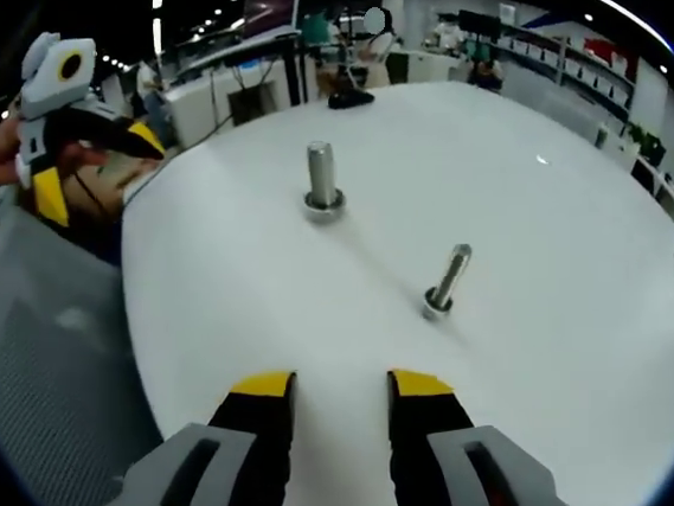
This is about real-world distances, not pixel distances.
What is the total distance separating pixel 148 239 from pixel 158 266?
5.7cm

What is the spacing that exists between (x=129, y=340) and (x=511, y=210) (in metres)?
0.39

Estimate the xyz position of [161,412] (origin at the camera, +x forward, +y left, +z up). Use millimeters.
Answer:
(112, 118, -107)

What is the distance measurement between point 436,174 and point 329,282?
0.19 m

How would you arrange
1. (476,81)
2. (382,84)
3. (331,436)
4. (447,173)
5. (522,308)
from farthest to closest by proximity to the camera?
(476,81), (382,84), (447,173), (522,308), (331,436)

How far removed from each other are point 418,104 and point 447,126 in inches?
5.52

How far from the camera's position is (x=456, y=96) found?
565 millimetres

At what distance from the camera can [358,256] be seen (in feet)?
0.63

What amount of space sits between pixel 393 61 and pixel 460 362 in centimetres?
366.8

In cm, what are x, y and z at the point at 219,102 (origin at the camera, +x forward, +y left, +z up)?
(158.8, 92.6, 121.5)

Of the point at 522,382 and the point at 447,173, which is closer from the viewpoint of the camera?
the point at 522,382

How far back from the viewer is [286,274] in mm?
184

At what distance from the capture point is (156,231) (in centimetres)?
23.6

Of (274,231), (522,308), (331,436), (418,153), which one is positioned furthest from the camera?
(418,153)

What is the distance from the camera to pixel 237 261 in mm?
196

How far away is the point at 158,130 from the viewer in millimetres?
2501

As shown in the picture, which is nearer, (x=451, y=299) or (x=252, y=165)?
(x=451, y=299)

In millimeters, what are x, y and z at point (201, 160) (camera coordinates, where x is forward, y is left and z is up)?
(347, 218, 152)

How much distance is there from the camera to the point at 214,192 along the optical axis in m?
0.27

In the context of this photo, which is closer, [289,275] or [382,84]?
[289,275]

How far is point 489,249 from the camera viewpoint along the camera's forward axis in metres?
0.19

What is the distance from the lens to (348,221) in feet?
0.72

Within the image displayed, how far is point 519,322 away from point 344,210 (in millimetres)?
176
